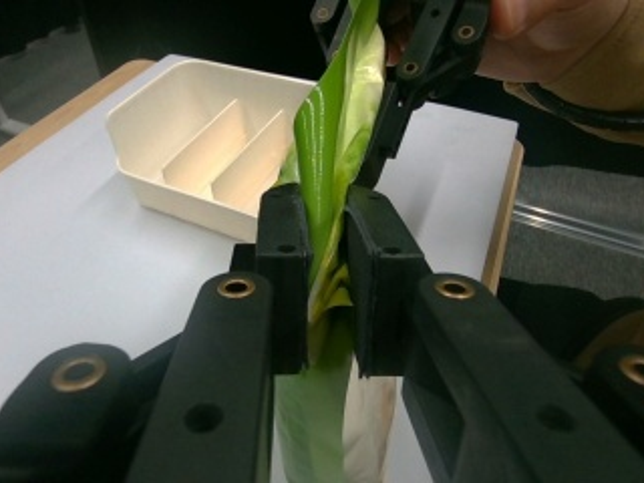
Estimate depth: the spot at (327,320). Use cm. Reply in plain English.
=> 10.2 centimetres from the camera.
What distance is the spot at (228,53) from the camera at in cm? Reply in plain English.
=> Roughly 118.0 centimetres from the viewpoint.
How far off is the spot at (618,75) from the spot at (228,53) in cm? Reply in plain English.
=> I'd say 110.2 centimetres.
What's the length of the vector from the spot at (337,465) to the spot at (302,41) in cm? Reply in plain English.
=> About 108.5 centimetres.
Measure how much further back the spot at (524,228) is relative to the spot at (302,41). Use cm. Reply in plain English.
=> Estimated 24.4 centimetres.
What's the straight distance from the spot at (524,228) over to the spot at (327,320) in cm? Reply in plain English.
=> It's about 133.6 centimetres.
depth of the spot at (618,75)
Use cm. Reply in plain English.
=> Maybe 25.5 centimetres.
